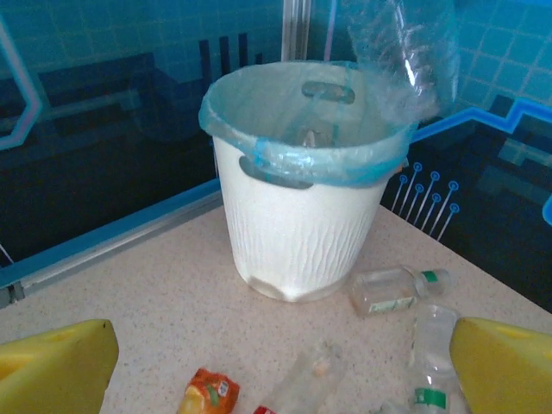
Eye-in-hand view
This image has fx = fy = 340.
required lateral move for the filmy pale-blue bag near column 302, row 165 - right
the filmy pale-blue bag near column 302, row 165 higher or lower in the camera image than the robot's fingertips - higher
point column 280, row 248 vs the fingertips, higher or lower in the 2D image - higher
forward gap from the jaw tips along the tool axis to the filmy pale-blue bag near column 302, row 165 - 257 mm
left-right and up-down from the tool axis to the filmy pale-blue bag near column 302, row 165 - 22 mm right and 37 mm down
